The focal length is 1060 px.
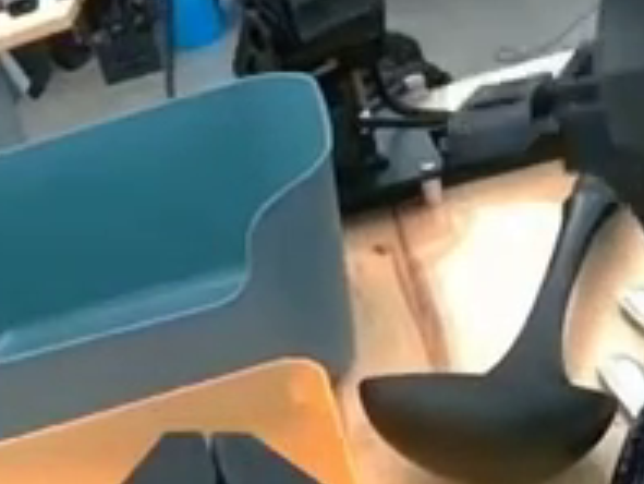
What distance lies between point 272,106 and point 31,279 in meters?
0.187

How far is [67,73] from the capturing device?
339.0 cm

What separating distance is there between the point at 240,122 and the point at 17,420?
0.230 m

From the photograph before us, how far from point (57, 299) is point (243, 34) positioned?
0.206 m

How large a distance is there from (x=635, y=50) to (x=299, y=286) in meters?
0.189

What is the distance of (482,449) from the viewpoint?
1.383ft

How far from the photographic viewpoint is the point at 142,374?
1.630 feet

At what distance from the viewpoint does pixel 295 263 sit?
0.499 metres

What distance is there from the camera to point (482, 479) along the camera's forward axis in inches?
17.22

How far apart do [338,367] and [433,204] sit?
20.0 centimetres

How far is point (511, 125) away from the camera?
2.410 ft

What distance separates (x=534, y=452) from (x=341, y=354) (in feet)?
0.462

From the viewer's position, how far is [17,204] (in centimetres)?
63.8

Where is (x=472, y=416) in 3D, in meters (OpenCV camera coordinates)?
(0.055, 0.067, 0.418)

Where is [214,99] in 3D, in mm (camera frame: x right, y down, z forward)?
(-66, -83, 629)

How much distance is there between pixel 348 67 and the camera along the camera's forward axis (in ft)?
2.273

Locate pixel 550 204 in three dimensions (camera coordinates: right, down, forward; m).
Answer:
(0.131, -0.021, 0.672)

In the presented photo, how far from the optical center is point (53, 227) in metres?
0.645
